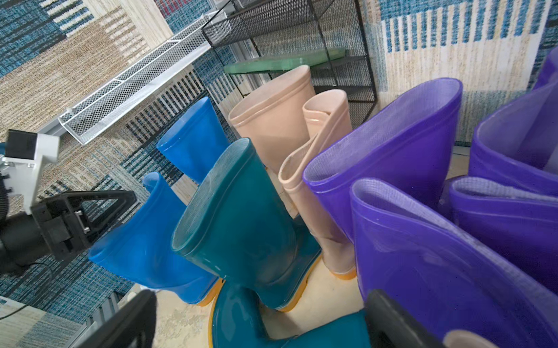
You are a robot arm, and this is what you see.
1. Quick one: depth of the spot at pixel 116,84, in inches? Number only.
19.6
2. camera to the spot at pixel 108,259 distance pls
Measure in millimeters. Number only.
276
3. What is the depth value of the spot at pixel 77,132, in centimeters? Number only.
43.0
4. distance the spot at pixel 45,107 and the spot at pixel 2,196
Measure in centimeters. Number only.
32.7
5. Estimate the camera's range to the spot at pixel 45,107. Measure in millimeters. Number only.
447
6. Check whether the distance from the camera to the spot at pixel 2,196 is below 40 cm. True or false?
true
